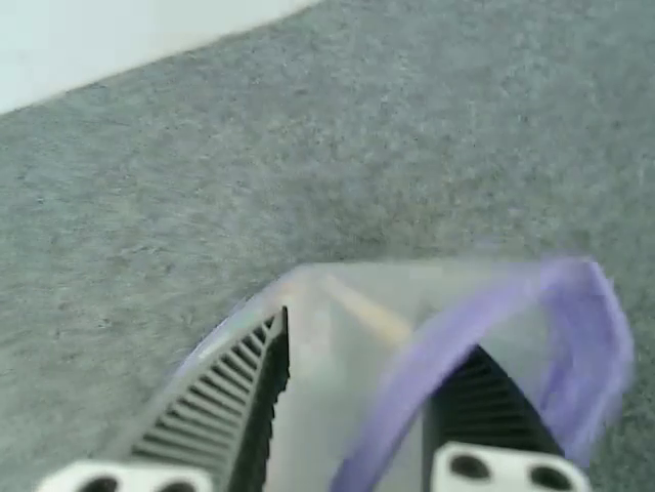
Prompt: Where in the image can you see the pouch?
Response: <348, 309>

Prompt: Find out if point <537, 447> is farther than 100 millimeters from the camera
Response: no

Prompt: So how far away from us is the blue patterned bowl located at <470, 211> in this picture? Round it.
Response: There isn't a blue patterned bowl in this view.

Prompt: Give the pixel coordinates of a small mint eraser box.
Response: I can't see the small mint eraser box here.

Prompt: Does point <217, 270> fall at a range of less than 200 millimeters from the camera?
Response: no

